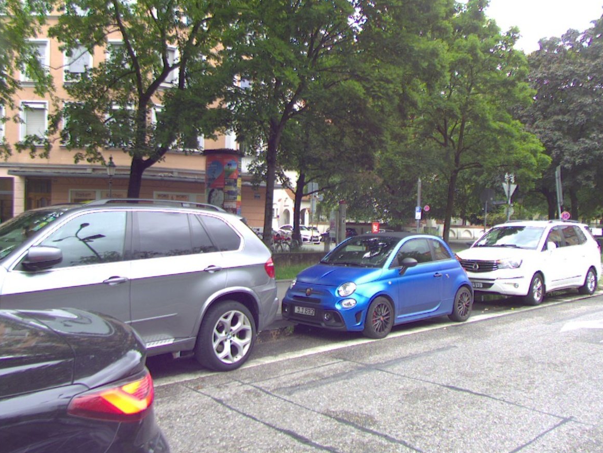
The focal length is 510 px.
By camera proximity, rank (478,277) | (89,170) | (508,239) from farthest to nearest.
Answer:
(89,170), (508,239), (478,277)

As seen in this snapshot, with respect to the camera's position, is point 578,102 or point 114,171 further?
point 578,102

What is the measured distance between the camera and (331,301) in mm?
7107

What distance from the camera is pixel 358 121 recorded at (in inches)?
496

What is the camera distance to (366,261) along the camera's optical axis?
303 inches

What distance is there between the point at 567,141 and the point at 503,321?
24712 millimetres

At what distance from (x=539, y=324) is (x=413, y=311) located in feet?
7.57

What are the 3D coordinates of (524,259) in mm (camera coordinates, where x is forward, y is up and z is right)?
(10929, -653, 4634)

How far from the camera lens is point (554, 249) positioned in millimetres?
11625

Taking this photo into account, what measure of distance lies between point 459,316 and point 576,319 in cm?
209

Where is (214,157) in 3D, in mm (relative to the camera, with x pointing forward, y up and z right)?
(18693, 2450, -3201)

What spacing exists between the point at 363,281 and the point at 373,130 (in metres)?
6.32

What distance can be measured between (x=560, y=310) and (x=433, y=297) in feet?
11.4

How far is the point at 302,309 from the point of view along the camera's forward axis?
24.5ft

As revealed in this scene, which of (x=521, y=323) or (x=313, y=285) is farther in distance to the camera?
(x=521, y=323)

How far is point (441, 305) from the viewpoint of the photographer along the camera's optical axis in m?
8.43

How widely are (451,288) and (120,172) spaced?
928 inches

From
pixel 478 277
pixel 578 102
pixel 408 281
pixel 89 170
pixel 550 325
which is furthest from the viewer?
pixel 578 102

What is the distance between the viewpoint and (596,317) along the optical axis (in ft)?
31.2

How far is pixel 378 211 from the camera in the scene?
190ft

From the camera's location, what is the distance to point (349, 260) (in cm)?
796

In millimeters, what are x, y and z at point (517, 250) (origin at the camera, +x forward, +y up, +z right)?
(11207, -489, 4598)

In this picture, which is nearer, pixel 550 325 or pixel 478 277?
pixel 550 325
